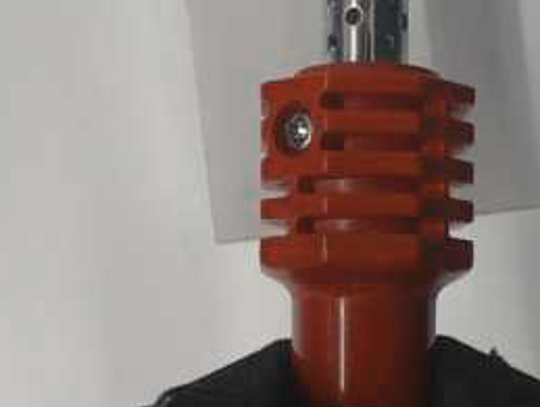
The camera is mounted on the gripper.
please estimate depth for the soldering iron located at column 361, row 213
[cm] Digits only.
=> 14.6
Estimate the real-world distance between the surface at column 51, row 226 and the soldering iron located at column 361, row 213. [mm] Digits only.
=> 89
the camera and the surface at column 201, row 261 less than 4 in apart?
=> no
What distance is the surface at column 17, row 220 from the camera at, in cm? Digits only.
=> 22.3
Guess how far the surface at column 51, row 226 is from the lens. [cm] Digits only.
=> 22.3
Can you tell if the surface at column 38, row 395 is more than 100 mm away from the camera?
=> yes
